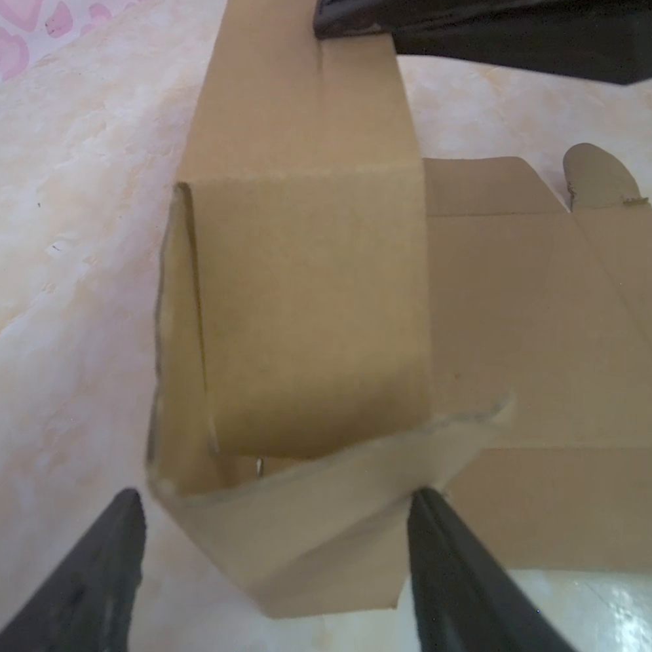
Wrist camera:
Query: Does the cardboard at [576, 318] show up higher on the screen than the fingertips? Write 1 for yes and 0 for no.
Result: 1.
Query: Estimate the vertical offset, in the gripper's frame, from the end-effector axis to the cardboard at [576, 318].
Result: Down 4.3 cm.
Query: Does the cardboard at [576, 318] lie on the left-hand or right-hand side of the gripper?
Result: Right.
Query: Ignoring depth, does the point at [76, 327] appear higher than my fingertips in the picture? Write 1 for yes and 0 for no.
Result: 1.
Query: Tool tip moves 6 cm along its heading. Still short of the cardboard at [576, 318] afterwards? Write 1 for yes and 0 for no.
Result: 1
